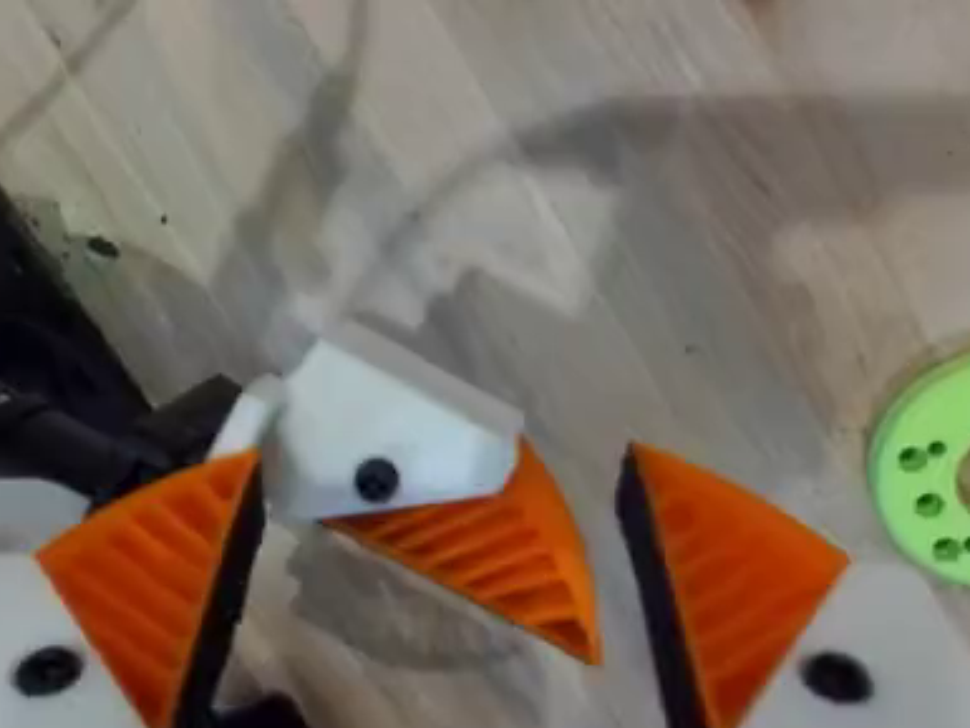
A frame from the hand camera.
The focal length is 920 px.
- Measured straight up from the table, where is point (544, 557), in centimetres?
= 17.2
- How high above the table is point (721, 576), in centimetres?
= 26.8
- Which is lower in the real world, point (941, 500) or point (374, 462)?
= point (941, 500)
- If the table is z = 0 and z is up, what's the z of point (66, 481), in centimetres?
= 18.2
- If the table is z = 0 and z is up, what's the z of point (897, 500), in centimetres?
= 2.0
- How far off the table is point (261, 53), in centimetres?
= 0.0
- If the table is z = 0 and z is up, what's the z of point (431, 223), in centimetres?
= 0.0
